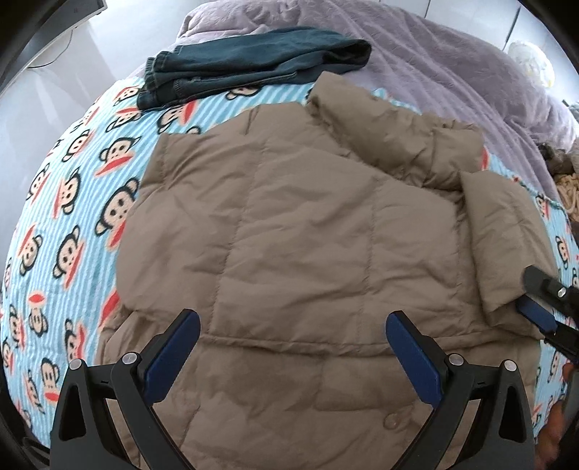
The depth of pixel (215, 111) is 261 millimetres.
Pixel (199, 113) has a depth from the camera of 260 millimetres.
The depth of pixel (341, 173) is 166 millimetres.
Pixel (267, 190) appears at a camera distance of 161 millimetres.
